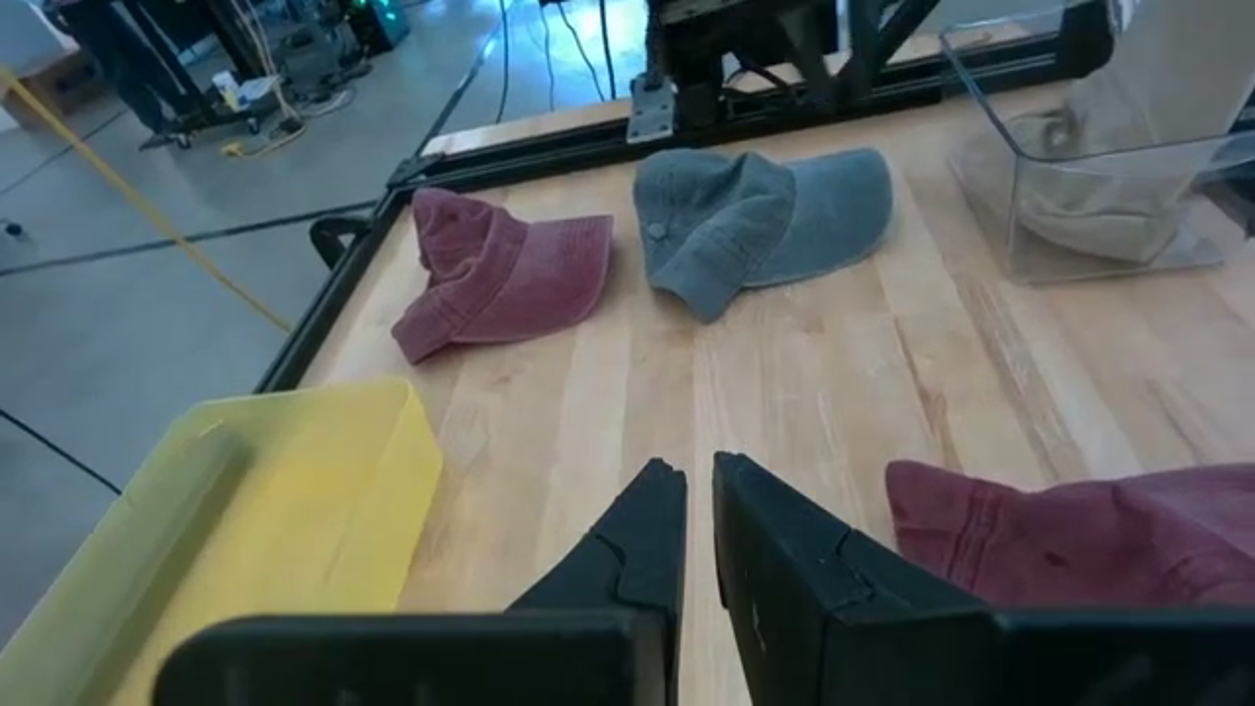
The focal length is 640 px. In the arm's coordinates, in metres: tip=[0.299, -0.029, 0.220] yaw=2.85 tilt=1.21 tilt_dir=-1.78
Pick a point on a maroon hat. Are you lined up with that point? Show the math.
Maroon hat: pixel (1140, 540)
Going straight down, the gripper lands: below the picture
Error right in the picture ~ 0.160 m
Error up in the picture ~ 0.071 m
Picture right, in the arm's axes = (cos(yaw), sin(yaw)) = (cos(2.85), sin(2.85)) = (-0.958, 0.287)
Picture up, in the arm's axes = (-sin(yaw), cos(yaw)) = (-0.287, -0.958)
Move = error right * picture right + error up * picture up = 0.160 * (-0.958, 0.287) + 0.071 * (-0.287, -0.958) = (-0.174, -0.022) m
New position = tip + move = (0.299, -0.029) + (-0.174, -0.022) = (0.125, -0.051) m
Length of the move = sqrt((-0.174)**2 + (-0.022)**2) = 0.175 m
Lined up (within 0.02 m)? 0.175 >= 0.02, so no
